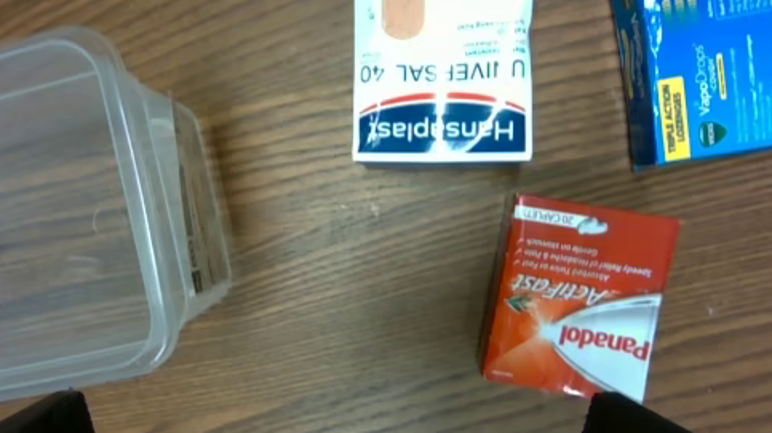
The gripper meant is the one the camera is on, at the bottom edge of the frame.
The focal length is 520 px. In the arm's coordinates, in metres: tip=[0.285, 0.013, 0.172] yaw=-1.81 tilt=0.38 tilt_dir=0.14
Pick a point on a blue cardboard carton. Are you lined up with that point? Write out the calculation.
Blue cardboard carton: pixel (729, 26)
Going straight down, the gripper lands at: (381, 273)
Error right in the picture ≈ 0.144 m
Error up in the picture ≈ 0.113 m
Picture right, in the arm's axes = (cos(yaw), sin(yaw)) = (cos(-1.81), sin(-1.81)) = (-0.237, -0.972)
Picture up, in the arm's axes = (-sin(yaw), cos(yaw)) = (0.972, -0.237)
Move = error right * picture right + error up * picture up = 0.144 * (-0.237, -0.972) + 0.113 * (0.972, -0.237) = (0.076, -0.167) m
Target = tip + move = (0.285, 0.013) + (0.076, -0.167) = (0.361, -0.154) m
Distance to move = sqrt(0.076^2 + (-0.167)^2) = 0.183 m
Lined up (within 0.02 m)? 0.183 >= 0.02, so no
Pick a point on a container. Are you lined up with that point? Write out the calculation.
Container: pixel (19, 187)
Going straight down, the gripper lands at: (381, 273)
Error right in the picture ≈ -0.218 m
Error up in the picture ≈ 0.044 m
Picture right, in the arm's axes = (cos(yaw), sin(yaw)) = (cos(-1.81), sin(-1.81)) = (-0.237, -0.972)
Picture up, in the arm's axes = (-sin(yaw), cos(yaw)) = (0.972, -0.237)
Move = error right * picture right + error up * picture up = -0.218 * (-0.237, -0.972) + 0.044 * (0.972, -0.237) = (0.094, 0.201) m
Target = tip + move = (0.285, 0.013) + (0.094, 0.201) = (0.379, 0.214) m
Distance to move = sqrt(0.094^2 + 0.201^2) = 0.222 m
Lined up (within 0.02 m)? 0.222 >= 0.02, so no
